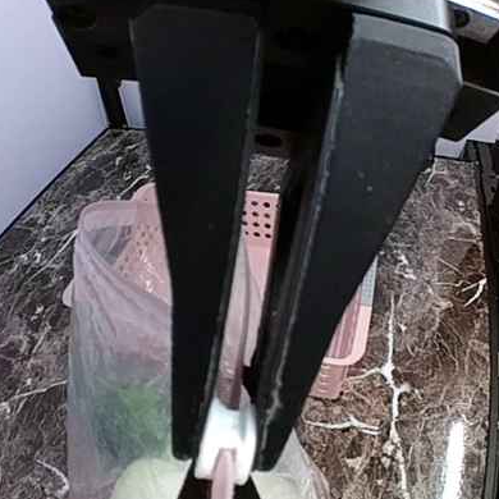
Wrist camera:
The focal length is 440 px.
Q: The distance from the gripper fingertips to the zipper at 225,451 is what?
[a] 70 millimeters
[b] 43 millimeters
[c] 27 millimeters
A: c
